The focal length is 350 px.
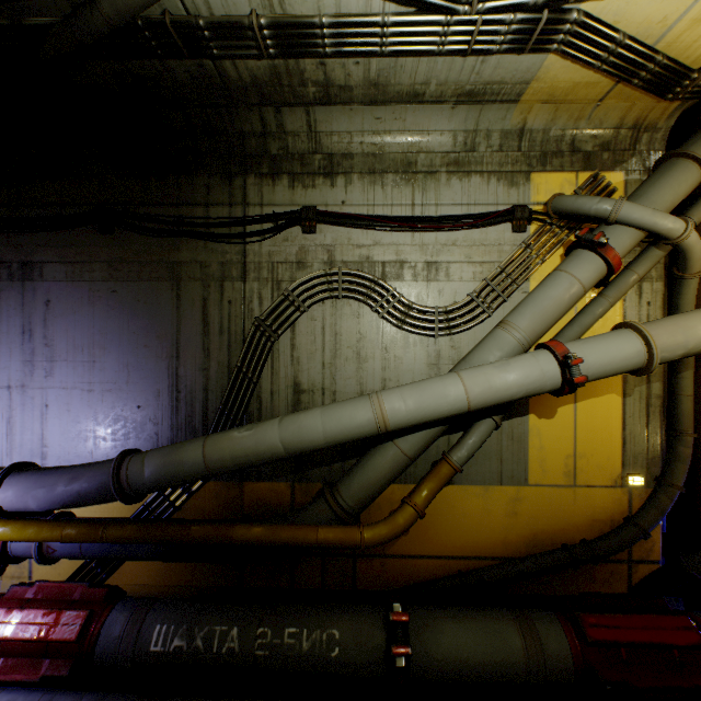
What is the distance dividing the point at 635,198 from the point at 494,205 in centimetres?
164

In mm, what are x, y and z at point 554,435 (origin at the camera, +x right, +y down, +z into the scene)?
(2928, 1217, 5023)

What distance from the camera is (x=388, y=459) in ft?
14.3

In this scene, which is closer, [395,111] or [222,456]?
[222,456]

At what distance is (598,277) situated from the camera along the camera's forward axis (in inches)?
171

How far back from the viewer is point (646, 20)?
3449 mm

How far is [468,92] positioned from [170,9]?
3390 millimetres

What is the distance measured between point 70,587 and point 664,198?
28.8ft

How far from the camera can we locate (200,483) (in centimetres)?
508

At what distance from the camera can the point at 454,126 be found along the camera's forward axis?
4.92m

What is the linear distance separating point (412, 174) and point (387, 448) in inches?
152

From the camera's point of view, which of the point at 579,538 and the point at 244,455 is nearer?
the point at 244,455

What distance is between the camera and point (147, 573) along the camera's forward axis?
17.0ft

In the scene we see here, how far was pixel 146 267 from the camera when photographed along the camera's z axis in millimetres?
5180

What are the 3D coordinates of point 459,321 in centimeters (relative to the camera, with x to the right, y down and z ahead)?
(155, -41, 497)

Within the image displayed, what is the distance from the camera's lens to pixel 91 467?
13.4ft

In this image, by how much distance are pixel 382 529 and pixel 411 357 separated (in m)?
2.27

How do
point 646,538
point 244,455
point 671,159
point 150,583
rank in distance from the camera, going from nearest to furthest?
1. point 244,455
2. point 671,159
3. point 646,538
4. point 150,583

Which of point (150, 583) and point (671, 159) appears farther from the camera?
point (150, 583)

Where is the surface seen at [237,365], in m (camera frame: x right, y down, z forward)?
(-1.64, 0.21, 5.06)

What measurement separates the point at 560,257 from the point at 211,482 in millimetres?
6007

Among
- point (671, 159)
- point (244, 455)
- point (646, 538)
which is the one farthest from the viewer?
point (646, 538)

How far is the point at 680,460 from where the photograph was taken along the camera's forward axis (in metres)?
4.73
